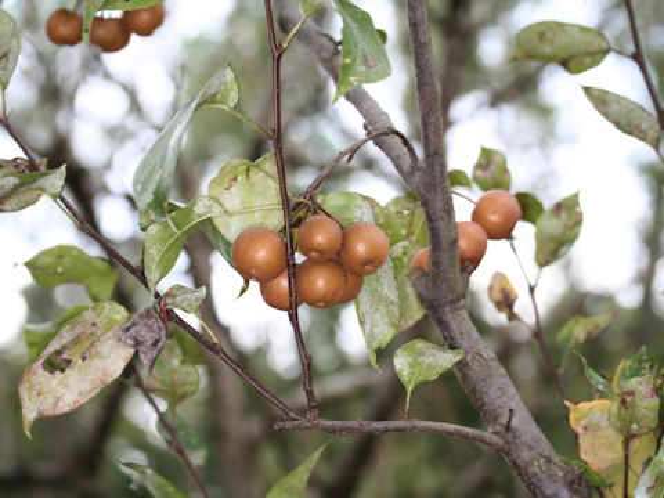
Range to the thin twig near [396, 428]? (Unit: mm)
It's about 400 mm away.

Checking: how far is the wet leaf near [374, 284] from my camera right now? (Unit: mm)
I'd say 445 mm.

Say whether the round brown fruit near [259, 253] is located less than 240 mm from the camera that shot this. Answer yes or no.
no

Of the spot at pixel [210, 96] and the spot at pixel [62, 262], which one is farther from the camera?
The spot at pixel [62, 262] is further.

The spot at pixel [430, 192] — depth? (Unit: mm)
Around 437 mm.

